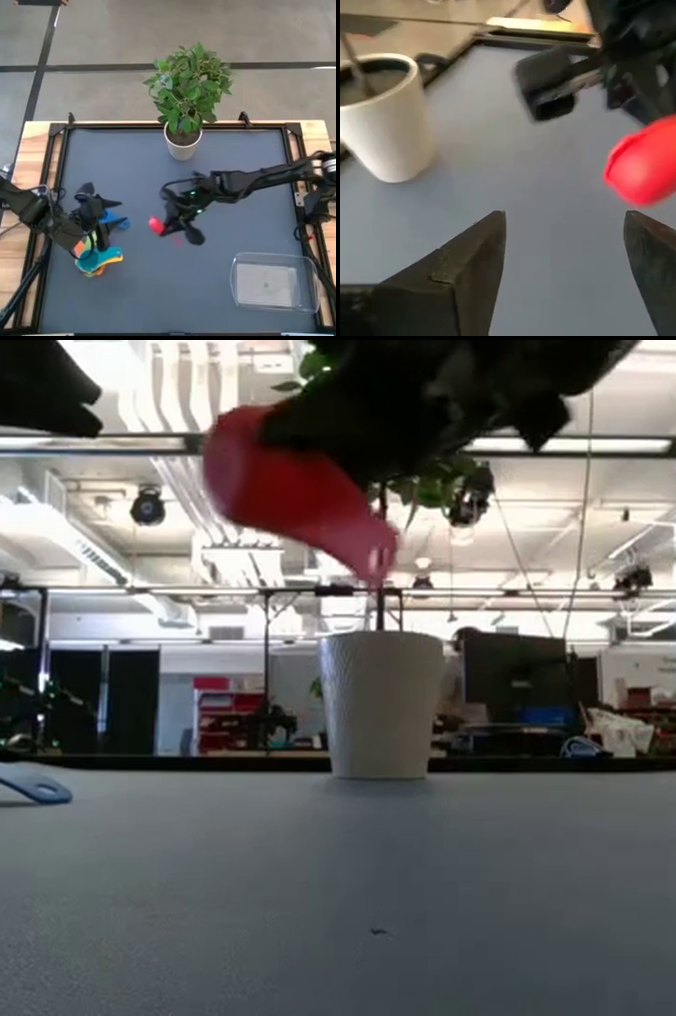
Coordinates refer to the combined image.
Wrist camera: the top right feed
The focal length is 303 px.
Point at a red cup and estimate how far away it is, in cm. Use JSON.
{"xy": [655, 164], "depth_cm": 17.4}
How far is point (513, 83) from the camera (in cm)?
59.8
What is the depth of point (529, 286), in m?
0.311
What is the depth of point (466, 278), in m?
0.066
